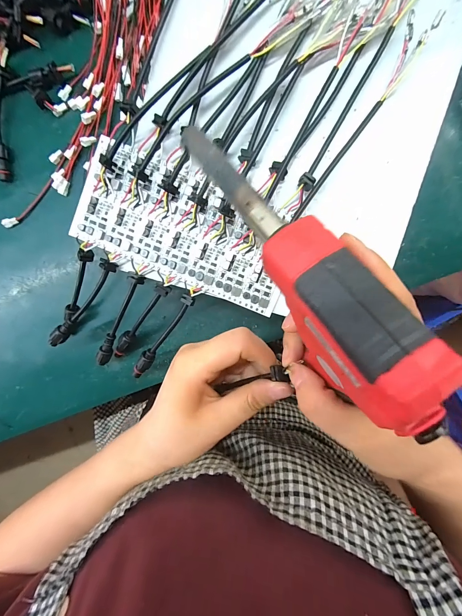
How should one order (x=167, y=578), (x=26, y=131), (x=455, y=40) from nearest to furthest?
(x=167, y=578)
(x=455, y=40)
(x=26, y=131)

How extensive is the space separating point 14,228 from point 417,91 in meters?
0.359

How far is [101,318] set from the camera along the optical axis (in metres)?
0.282

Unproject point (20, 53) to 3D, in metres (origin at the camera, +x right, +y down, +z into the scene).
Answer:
(-0.189, -0.229, 0.254)

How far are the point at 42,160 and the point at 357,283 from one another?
0.991 feet

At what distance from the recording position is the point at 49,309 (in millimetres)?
283

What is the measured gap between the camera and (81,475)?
8.85 inches

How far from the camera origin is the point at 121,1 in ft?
0.775

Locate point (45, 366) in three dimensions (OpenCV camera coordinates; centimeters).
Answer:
(-18.7, 5.9, 28.5)

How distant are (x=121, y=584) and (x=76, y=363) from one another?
0.192 meters

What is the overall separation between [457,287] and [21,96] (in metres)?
0.826

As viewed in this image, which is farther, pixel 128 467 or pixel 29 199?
pixel 29 199

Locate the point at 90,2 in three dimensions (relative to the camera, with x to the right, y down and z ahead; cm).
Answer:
(-11.8, -25.6, 23.7)

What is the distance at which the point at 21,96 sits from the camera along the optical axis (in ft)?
0.846

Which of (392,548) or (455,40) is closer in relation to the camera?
(392,548)

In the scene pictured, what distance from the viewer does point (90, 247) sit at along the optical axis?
0.759ft

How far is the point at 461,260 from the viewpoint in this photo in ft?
0.804

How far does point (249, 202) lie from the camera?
13.1cm

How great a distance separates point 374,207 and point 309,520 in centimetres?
21.2

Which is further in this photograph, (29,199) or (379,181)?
(29,199)

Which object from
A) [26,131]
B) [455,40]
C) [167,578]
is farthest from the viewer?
[26,131]

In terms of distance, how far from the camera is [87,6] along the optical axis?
0.781 ft

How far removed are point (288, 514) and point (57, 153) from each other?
33.1 cm
